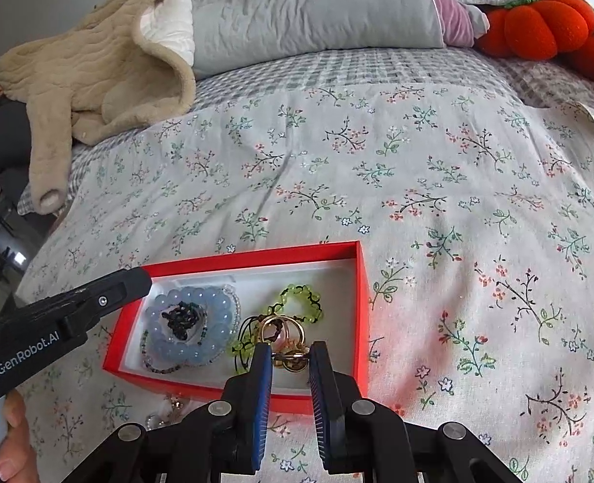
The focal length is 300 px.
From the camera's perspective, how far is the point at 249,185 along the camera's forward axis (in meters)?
0.364

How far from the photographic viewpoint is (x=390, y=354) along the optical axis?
178 mm

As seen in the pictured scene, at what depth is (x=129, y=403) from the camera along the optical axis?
20.2 centimetres

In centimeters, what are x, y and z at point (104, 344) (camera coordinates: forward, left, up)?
(24.5, 19.7, -9.9)

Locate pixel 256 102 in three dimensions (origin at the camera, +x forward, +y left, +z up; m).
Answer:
(0.414, 0.060, 0.211)

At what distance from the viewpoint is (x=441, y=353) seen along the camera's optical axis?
165 millimetres

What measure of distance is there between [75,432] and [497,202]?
465 mm

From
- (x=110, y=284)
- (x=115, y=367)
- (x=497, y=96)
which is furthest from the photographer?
(x=497, y=96)

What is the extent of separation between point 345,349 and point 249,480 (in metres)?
0.110

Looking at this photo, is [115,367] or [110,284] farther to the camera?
[115,367]

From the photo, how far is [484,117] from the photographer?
292mm

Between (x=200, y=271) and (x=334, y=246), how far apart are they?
10.4 cm

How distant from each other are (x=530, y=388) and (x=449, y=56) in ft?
1.905

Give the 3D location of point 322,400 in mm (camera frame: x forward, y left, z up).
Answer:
(81, -8, -48)

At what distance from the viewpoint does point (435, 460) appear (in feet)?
0.183

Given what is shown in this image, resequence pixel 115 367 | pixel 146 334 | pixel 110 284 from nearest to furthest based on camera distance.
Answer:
1. pixel 110 284
2. pixel 115 367
3. pixel 146 334

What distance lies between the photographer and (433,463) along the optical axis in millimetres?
56

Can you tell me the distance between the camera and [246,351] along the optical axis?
0.541 ft

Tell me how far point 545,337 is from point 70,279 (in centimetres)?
53.8

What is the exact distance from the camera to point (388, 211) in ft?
0.827

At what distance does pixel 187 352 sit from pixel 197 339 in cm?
1.1

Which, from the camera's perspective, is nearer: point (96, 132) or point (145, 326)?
point (145, 326)

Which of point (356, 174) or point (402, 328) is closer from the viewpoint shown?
point (402, 328)
